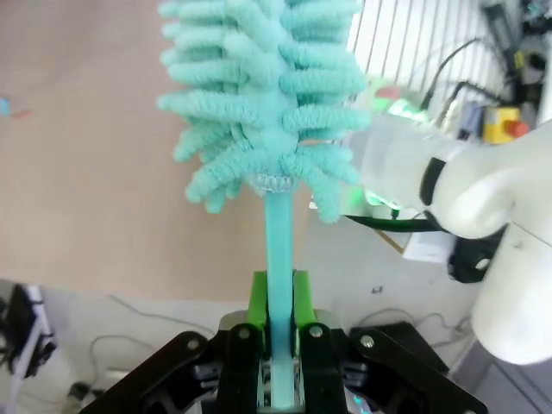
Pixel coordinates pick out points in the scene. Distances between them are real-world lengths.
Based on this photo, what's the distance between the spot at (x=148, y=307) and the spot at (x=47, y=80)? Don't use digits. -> one thousand one hundred sixty-five millimetres
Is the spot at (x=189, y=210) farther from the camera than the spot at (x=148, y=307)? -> no
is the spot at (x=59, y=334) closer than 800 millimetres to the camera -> no
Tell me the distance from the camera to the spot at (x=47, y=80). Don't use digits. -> two hundred thirty millimetres
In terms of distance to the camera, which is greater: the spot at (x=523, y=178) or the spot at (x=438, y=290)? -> the spot at (x=438, y=290)
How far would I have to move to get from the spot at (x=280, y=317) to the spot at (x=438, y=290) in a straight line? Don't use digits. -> one thousand seven hundred fifty-eight millimetres
